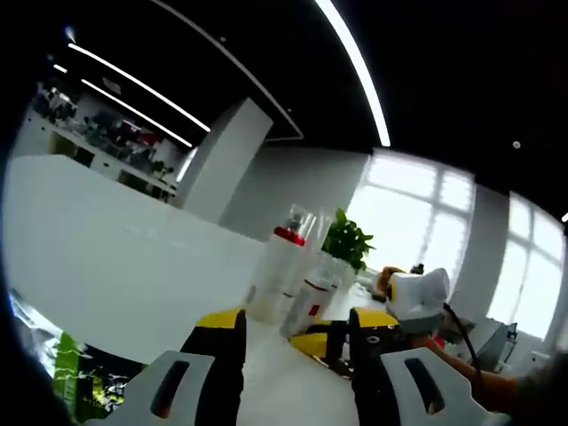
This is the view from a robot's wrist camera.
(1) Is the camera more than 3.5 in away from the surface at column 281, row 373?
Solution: yes
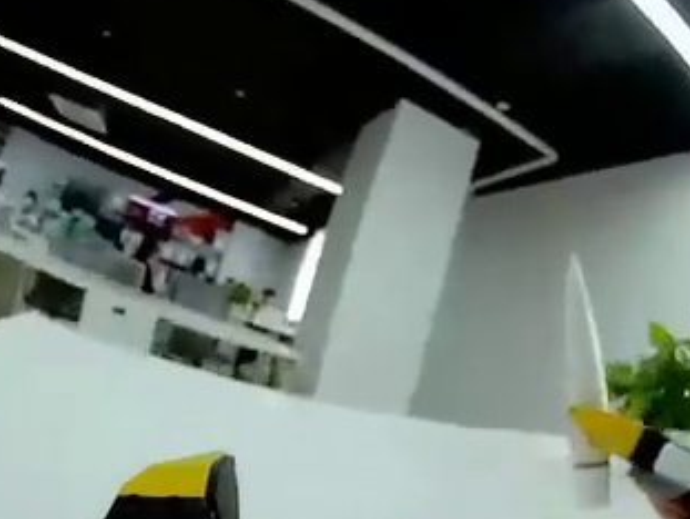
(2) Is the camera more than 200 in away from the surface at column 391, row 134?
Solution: no
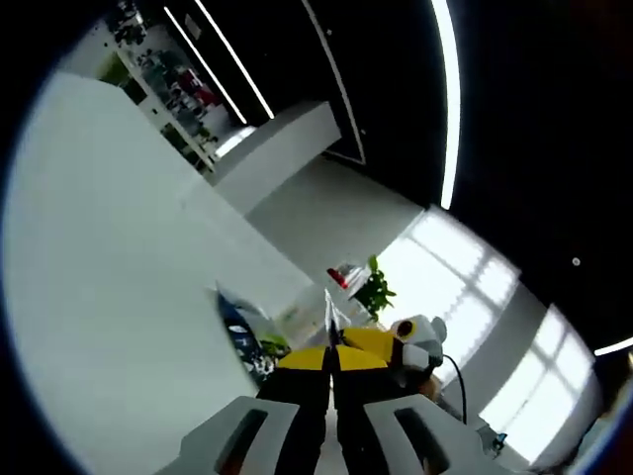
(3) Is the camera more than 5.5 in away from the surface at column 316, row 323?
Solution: yes
